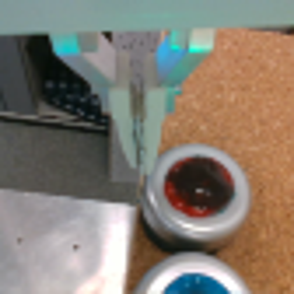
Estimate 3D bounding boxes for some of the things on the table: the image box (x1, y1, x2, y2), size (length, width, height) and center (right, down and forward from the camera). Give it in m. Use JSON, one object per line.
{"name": "silver round metal container", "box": [140, 144, 252, 252], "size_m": [0.066, 0.063, 0.037], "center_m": [0.031, 0.036, 0.240]}

